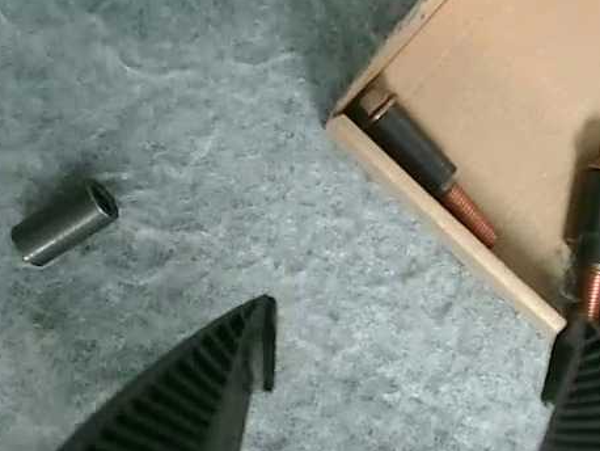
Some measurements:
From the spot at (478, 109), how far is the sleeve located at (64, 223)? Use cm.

15.8 centimetres.

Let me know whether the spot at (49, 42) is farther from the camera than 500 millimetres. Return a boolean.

False

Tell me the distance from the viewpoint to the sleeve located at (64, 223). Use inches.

8.4 inches.

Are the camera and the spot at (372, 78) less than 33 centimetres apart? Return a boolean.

True

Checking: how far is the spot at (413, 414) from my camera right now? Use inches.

9.3 inches.

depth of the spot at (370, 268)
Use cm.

23.0 centimetres.

